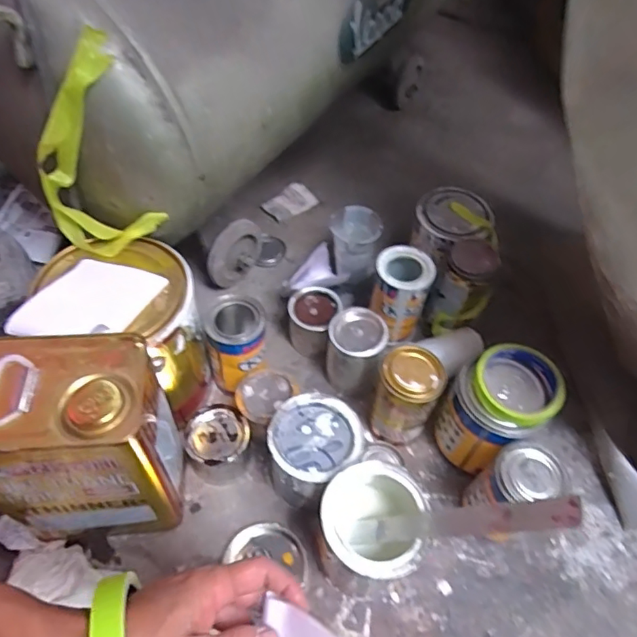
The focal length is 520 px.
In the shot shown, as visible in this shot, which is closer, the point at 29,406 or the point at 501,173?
the point at 29,406

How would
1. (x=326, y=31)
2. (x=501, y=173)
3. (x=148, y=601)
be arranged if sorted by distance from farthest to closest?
(x=501, y=173) > (x=326, y=31) > (x=148, y=601)

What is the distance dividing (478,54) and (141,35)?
1.163 m

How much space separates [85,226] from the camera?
566mm

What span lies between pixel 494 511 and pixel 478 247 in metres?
0.371

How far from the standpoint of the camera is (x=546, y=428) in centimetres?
71.6

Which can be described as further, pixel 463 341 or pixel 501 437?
pixel 463 341

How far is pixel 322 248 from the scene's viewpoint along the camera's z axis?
2.487ft

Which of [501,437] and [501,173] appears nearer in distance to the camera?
[501,437]

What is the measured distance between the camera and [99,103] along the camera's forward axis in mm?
457

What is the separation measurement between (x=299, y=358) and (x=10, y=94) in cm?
45.9

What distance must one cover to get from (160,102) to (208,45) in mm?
83

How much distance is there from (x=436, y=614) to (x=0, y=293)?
2.187 ft

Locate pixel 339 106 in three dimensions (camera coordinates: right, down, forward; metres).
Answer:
(0.045, -0.450, 1.105)

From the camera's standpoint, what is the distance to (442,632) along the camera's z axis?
0.558 meters

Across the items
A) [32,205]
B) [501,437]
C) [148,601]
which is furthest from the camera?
[32,205]

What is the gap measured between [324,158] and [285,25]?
45.0cm

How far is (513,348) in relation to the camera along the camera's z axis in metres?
0.589

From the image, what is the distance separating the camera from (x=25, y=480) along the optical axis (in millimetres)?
450

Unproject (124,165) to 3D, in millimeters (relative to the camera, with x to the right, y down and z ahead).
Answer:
(-189, -148, 505)

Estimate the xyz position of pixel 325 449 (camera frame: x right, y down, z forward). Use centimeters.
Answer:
(0.7, 14.0, 55.9)

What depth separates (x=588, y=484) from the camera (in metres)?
0.667

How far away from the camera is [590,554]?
614mm
